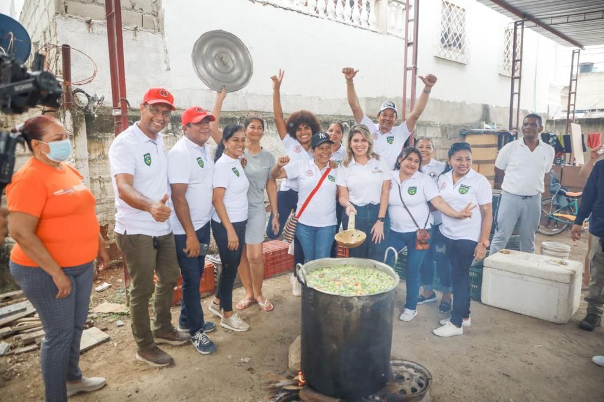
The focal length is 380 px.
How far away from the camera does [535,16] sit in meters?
9.12

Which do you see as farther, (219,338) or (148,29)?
(148,29)

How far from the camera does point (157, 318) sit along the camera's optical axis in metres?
3.84

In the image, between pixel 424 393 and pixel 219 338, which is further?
pixel 219 338

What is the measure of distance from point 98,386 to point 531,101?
16.0 meters

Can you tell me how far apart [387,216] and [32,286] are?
11.1 feet

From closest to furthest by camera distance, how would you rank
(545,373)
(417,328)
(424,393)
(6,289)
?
(424,393) → (545,373) → (417,328) → (6,289)

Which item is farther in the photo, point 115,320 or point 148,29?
point 148,29

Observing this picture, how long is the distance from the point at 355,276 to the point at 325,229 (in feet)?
3.34

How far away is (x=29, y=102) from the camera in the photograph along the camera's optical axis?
174 centimetres

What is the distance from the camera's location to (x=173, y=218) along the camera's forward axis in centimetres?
355

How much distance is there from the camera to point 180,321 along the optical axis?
4.06 meters

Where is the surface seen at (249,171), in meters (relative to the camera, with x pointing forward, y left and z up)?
(4.23, 0.59, 0.33)

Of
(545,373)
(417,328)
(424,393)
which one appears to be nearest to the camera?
(424,393)

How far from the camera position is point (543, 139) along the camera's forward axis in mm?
10156

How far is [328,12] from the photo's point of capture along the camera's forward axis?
7.90 meters

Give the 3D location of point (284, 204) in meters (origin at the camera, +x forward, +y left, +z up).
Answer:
(4.78, 0.23, -0.05)

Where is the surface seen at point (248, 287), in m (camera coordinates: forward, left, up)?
(4.88, 0.69, -1.11)

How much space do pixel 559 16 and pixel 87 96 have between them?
1056 centimetres

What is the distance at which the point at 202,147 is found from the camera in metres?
3.68

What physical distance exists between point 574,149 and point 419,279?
1233cm

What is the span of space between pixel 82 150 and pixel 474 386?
17.2 feet

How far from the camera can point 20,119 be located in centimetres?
518
